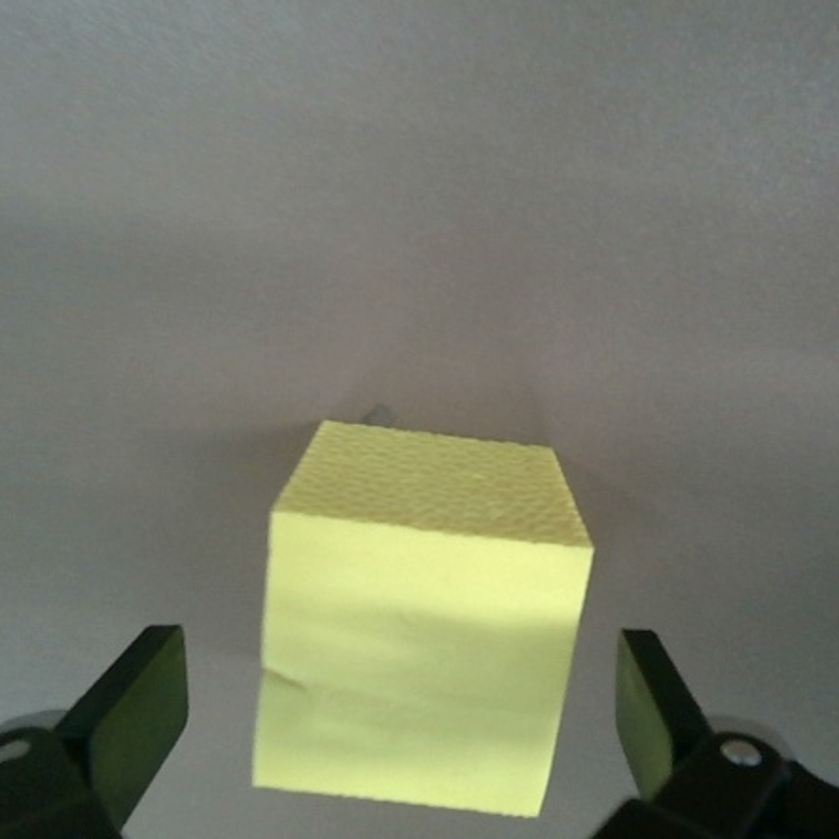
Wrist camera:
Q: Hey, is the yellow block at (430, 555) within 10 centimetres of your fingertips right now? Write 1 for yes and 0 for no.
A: 1
